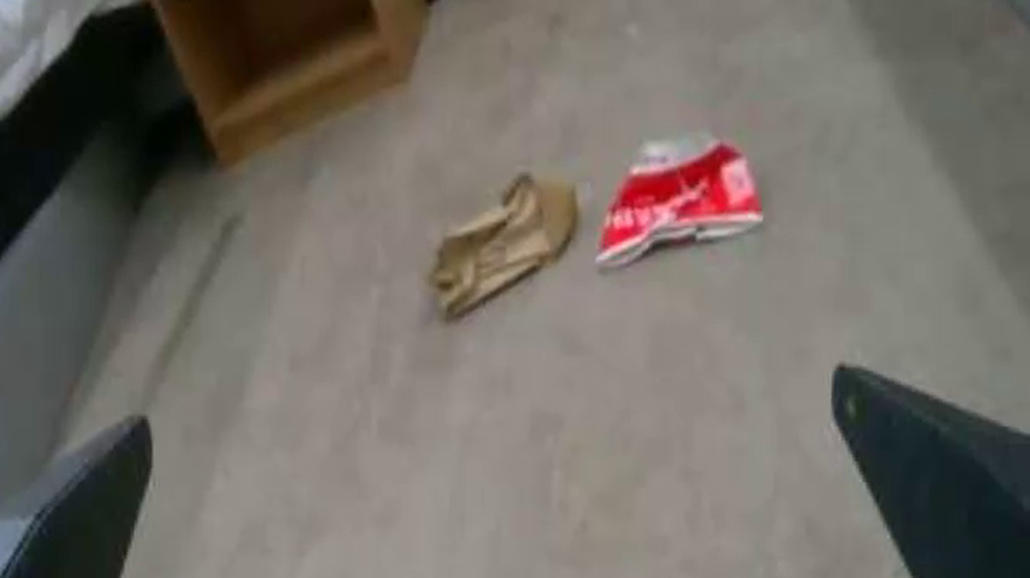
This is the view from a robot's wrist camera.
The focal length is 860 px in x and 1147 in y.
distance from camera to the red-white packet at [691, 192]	87.6 centimeters
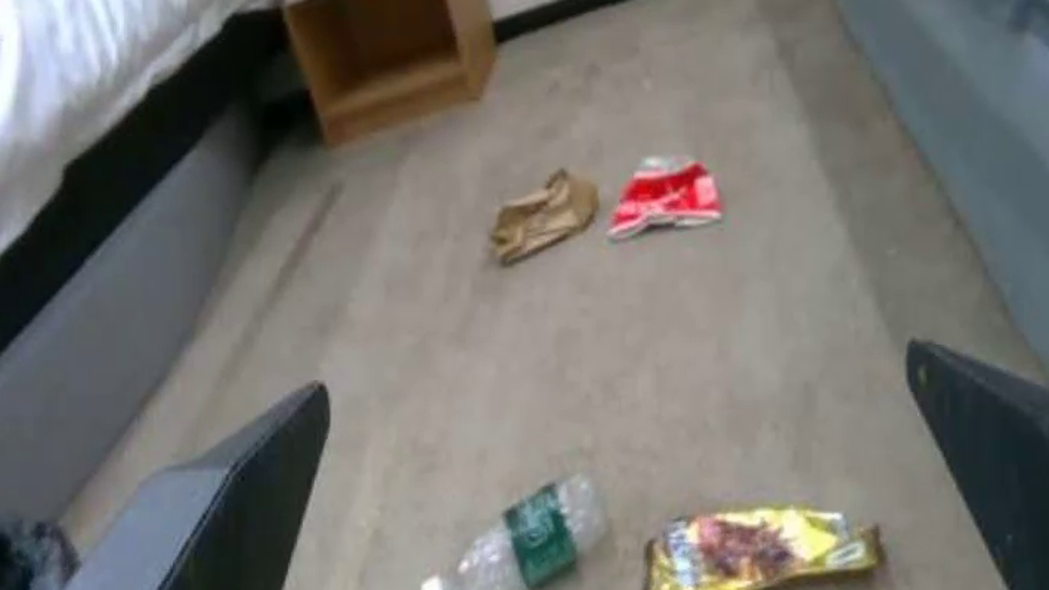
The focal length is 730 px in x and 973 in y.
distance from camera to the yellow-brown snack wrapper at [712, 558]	65.0 centimeters
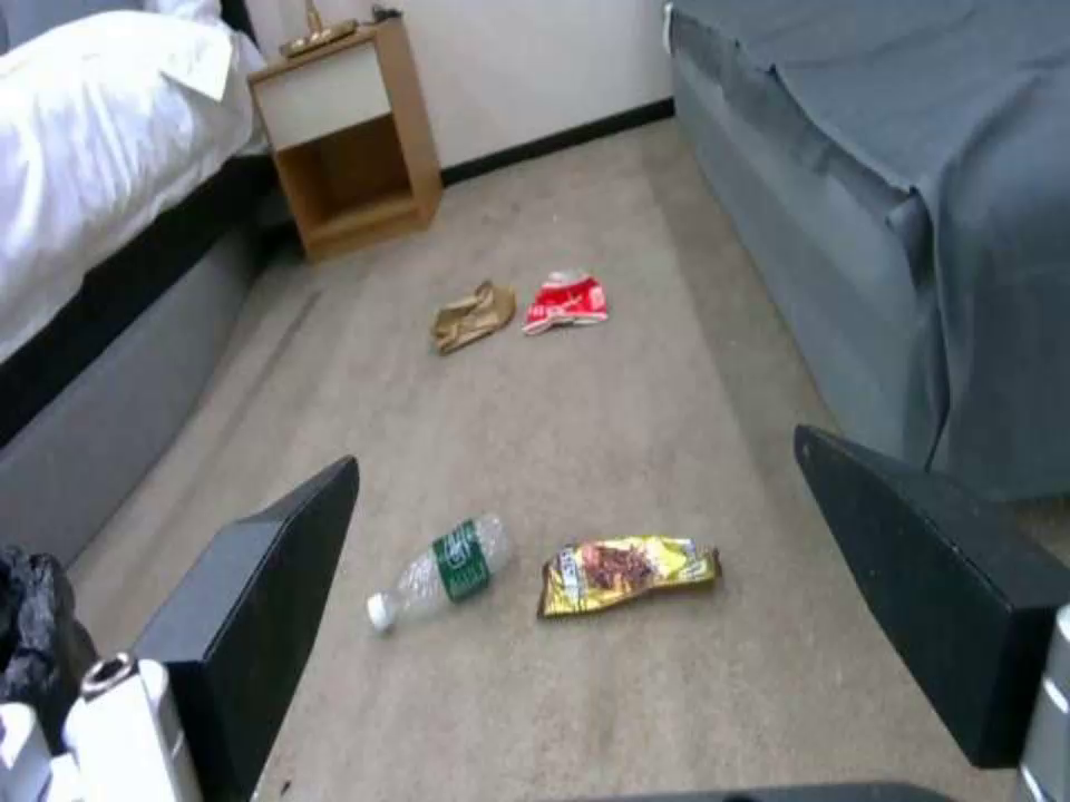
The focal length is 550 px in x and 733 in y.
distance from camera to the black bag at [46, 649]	38.6 centimeters
